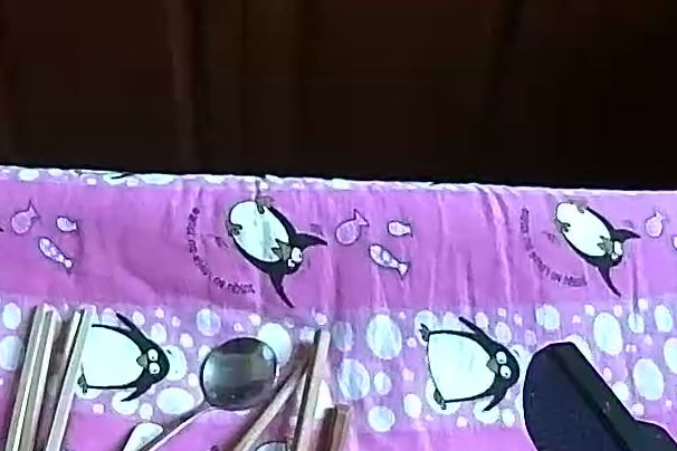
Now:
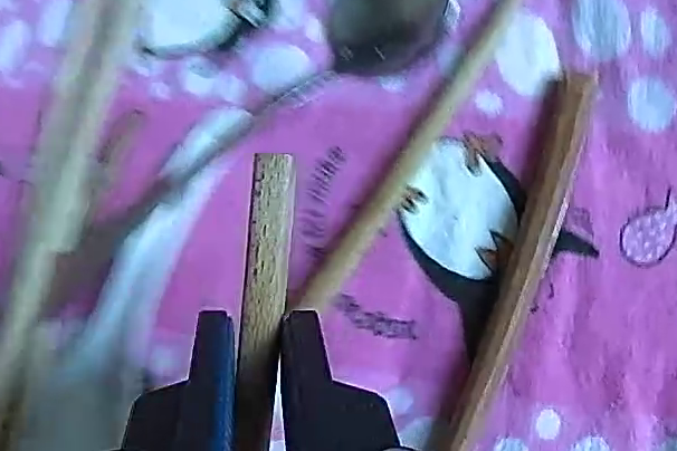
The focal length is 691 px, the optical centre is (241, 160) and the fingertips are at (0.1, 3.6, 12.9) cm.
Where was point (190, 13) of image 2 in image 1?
[117, 366]
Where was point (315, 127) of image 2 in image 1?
[202, 435]
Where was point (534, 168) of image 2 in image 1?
out of view
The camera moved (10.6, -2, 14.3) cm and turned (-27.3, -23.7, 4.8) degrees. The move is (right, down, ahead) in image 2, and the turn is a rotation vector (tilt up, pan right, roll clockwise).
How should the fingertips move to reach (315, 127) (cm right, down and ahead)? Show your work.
Match in image 1: (202, 435)
Lens distortion: large, but it has little effect on this depth
With the camera's turn undone = (202, 435) rotated by (27.3, 23.7, -4.8) degrees = (506, 84)
Parallax in x = 506 - 315 = 191 px
Pixels from centre = 506 - 241 = 265 px
Depth = (focal length × move right - pixels from centre × move ahead) / parallax = (691 × 10.6 - 265 × 14.3) / 191 = (7324.6 - 3789.5) / 191 = 3535.1 / 191 = 18.5 cm
Right of the camera = (x - centre x) × depth / focal length = (315 - 241) × 18.5 / 691 = 2.0 cm
Down from the camera = (y - centre y) × depth / focal length = (127 - 160) × 18.5 / 691 = -0.9 cm
From the fingertips = (right, down, depth) - fingertips = (2.0, -0.9, 18.5) - (0.1, 3.6, 12.9) = (1.9, -4.5, 5.6) cm
Between the fingers? no
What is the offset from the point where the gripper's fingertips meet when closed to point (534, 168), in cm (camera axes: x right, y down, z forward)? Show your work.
Match in image 1: out of view, so can't triangulate
Depth by eye ≈ 16.2 cm
Right of the camera ≈ 7.3 cm
Down from the camera ≈ 0.2 cm
From the fingertips = (right, down, depth) - fingertips = (7.3, 0.2, 16.2) - (0.1, 3.6, 12.9) = (7.2, -3.4, 3.3) cm
Between the fingers? no
